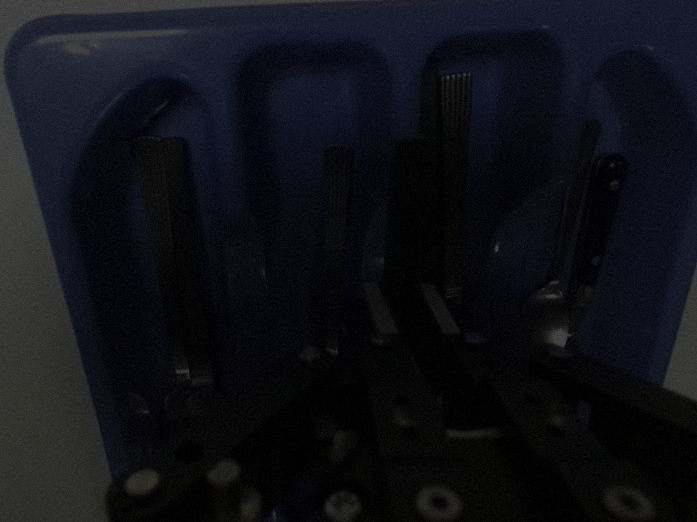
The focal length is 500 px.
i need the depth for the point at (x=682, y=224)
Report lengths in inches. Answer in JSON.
{"estimate_in": 9.7}
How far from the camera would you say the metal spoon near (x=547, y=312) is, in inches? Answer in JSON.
{"estimate_in": 11.4}
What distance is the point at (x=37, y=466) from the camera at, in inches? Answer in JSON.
{"estimate_in": 10.7}
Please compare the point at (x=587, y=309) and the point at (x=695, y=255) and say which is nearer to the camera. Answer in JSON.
{"estimate": "point at (x=695, y=255)"}
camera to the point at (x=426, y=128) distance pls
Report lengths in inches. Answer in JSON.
{"estimate_in": 9.5}
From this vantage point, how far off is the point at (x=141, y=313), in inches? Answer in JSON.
{"estimate_in": 9.6}
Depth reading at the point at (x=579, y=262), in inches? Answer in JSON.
{"estimate_in": 11.1}
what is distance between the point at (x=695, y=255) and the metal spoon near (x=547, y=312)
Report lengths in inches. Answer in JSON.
{"estimate_in": 2.8}
